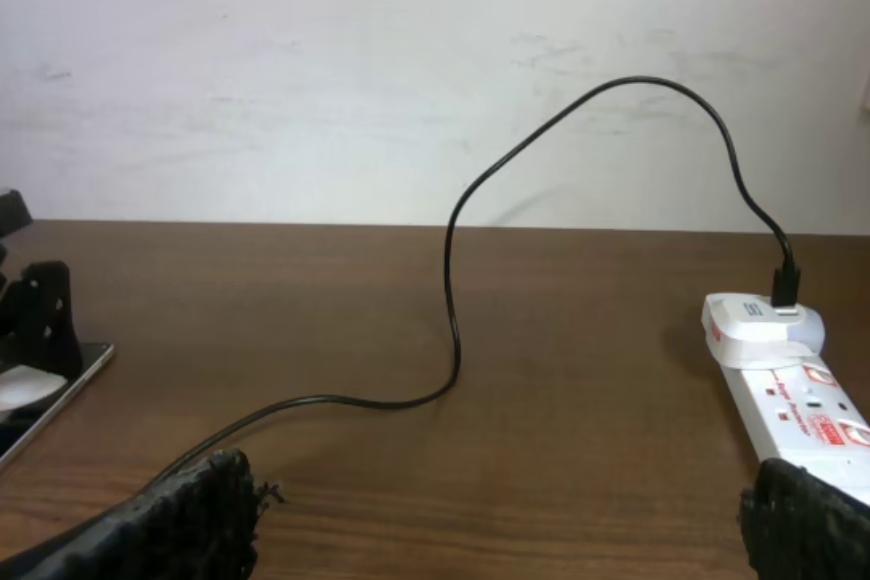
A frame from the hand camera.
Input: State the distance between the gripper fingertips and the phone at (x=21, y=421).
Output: Approx. 40.8 centimeters.
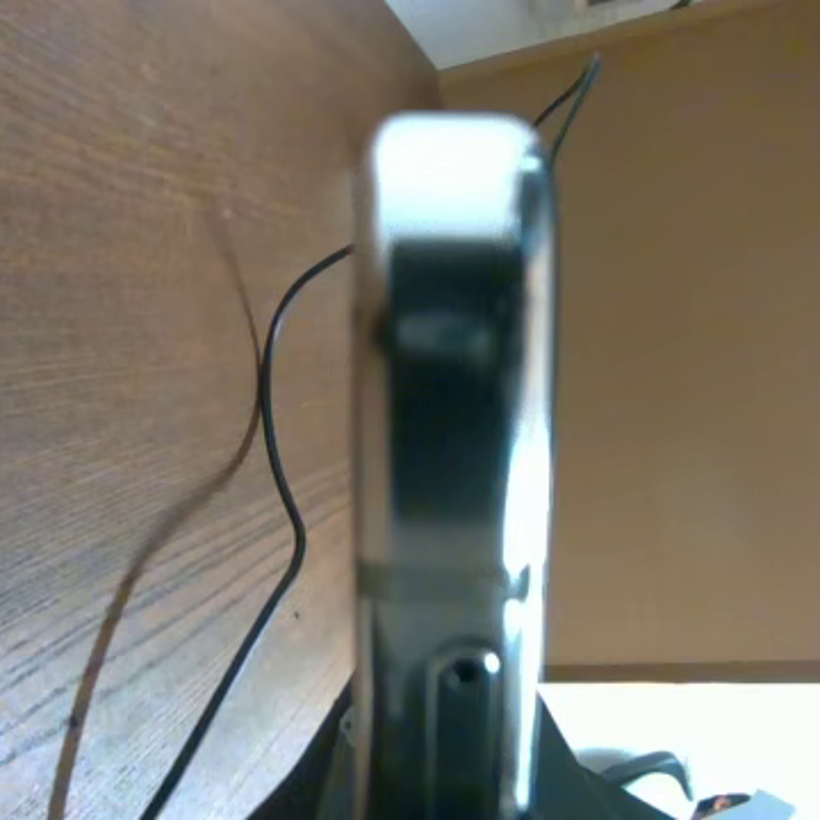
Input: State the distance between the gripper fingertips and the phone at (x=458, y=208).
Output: Approx. 6.2 centimeters.
